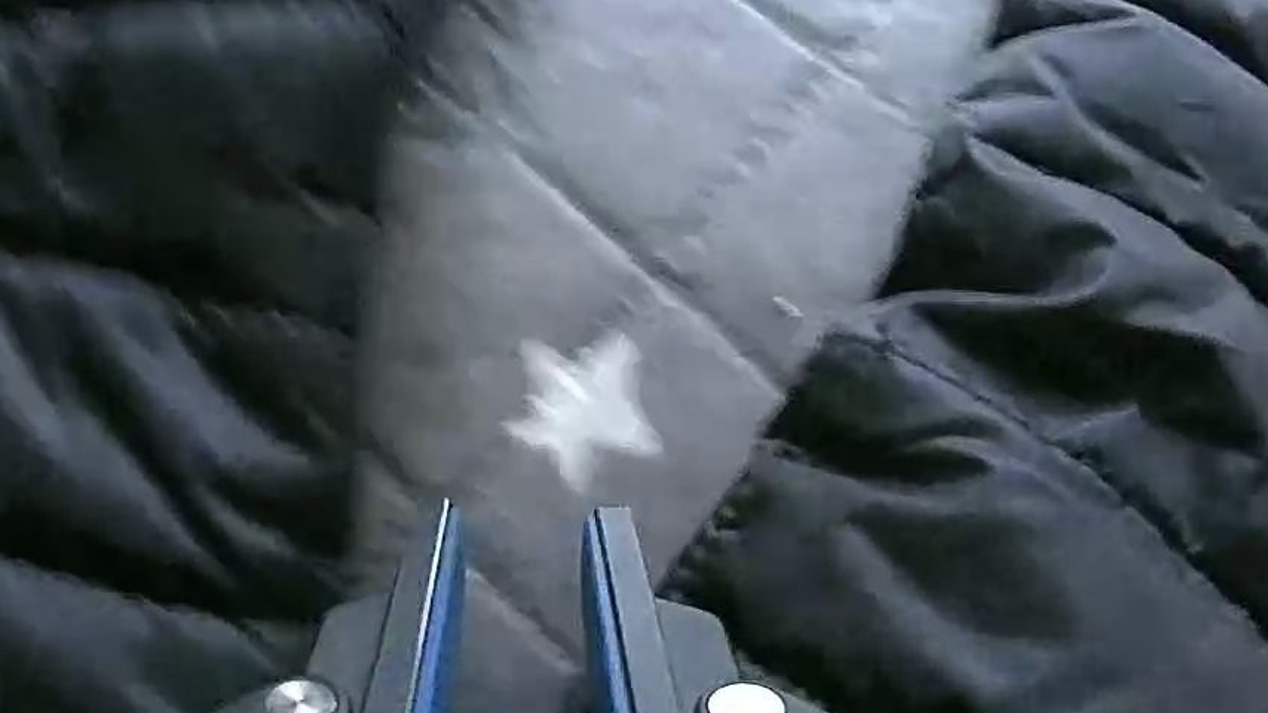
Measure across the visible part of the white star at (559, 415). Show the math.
Physical size ≈ 2.0 cm
Endpoints: (506, 429), (636, 397)
Size in the image = √((636 - 506)² + (429 - 397)²) = 134 px
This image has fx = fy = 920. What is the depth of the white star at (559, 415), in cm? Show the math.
Depth = focal length · physical size / size in the image = 920 · 2.0 / 134 = 13.7 cm
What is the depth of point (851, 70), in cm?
15.1
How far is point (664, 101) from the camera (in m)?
0.153
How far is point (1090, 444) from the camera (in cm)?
10.5
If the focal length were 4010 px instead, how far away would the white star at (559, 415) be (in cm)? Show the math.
Depth = focal length · physical size / size in the image = 4010 · 2.0 / 134 = 59.9 cm
